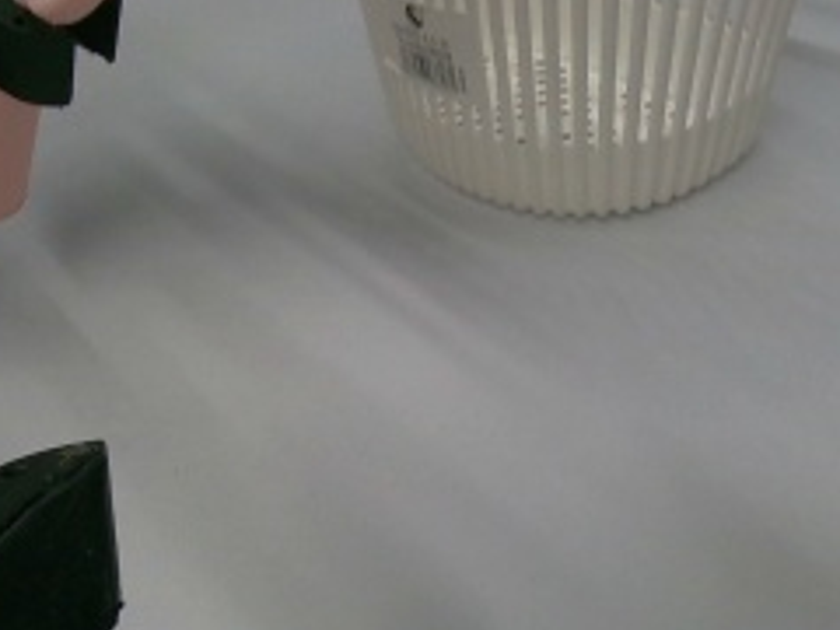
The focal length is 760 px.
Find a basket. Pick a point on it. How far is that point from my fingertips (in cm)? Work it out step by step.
Where the fingertips would meet: at (467, 467), depth ~ 11.2 cm
Basket: at (579, 96), depth ~ 22.4 cm
Ahead = object depth - fingertip depth = 22.4 - 11.2 = 11.2 cm
Right of the fingertips ~ 4.2 cm
Down from the fingertips ~ -10.1 cm
Straight-line distance = sqrt(ahead**2 + right**2 + down**2) = sqrt(11.2**2 + 4.2**2 + (-10.1)**2) = 15.7 cm
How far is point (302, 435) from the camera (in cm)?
23.0
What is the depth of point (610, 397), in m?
0.22
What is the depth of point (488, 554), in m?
0.20
